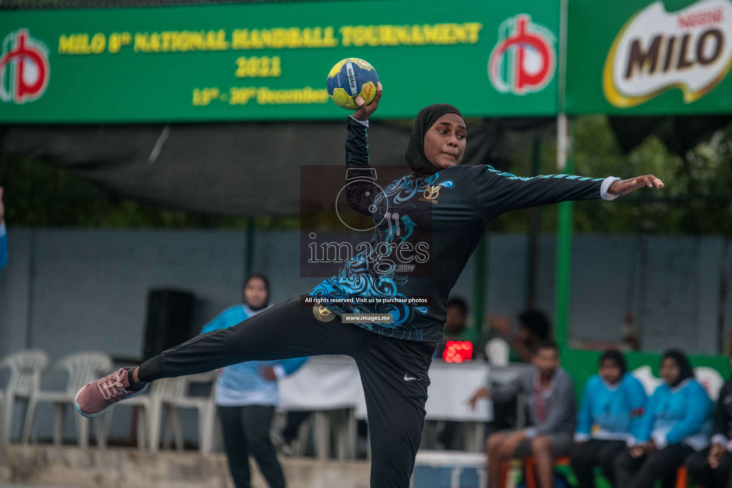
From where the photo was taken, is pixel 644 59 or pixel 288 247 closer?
pixel 644 59

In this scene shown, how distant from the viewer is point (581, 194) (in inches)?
290

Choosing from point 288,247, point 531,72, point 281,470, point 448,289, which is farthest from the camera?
point 288,247

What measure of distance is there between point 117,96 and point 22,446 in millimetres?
3875

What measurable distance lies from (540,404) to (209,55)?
5167mm

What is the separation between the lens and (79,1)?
1847 cm

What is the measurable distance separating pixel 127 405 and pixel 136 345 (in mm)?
1650

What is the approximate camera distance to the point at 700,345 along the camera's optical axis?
2098cm

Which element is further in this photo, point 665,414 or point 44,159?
point 44,159

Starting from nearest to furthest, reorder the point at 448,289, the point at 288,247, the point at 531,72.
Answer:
1. the point at 448,289
2. the point at 531,72
3. the point at 288,247

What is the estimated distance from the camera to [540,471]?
1526 cm

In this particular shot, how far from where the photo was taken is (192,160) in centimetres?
1758

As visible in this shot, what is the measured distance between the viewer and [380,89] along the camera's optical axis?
8930 mm

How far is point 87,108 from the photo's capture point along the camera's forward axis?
60.0 feet

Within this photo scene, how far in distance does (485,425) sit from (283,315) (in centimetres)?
881

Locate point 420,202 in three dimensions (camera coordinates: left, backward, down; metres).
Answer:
(-0.26, -8.23, -0.20)

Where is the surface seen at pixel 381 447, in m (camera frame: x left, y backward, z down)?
(-0.08, -8.08, 0.97)

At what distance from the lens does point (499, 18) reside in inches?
648

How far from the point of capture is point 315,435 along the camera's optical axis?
17.5 meters

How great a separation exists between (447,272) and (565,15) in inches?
334

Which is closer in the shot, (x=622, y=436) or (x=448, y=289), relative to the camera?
(x=448, y=289)

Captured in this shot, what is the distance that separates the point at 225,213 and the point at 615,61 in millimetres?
4186

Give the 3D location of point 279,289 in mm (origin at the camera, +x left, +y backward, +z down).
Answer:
(1125, -22062, 601)
